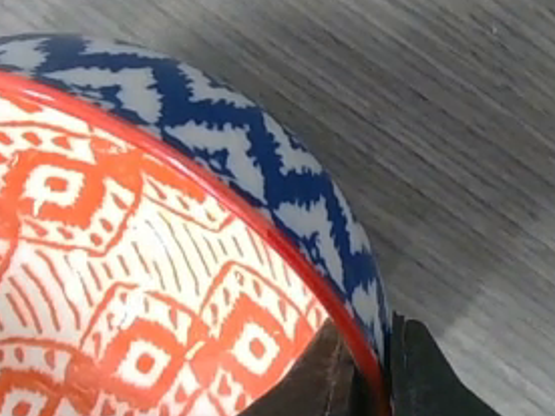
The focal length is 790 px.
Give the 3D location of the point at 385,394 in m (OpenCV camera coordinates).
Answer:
(0.016, 0.028, 0.116)

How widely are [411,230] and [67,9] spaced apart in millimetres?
96

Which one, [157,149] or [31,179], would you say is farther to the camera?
[31,179]

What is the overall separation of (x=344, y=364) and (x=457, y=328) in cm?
7.0

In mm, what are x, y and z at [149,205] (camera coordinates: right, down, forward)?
(-27, 0, 174)

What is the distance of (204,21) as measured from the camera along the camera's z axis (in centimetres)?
18.1

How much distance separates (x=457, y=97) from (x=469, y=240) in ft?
0.10

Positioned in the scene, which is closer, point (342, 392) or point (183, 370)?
point (342, 392)

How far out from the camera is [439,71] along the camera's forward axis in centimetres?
16.3

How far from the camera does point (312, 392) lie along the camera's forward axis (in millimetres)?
102

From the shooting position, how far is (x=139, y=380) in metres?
0.18

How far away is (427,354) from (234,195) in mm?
39

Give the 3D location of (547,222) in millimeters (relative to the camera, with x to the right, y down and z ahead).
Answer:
(57, 3, 162)

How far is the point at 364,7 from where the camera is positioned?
16.5 cm

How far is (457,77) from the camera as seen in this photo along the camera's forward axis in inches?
6.36

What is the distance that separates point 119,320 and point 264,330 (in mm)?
32

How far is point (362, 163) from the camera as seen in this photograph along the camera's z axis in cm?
17.5

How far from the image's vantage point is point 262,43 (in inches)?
6.97

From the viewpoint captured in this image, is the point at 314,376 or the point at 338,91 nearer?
the point at 314,376

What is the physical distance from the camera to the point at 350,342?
4.42 inches
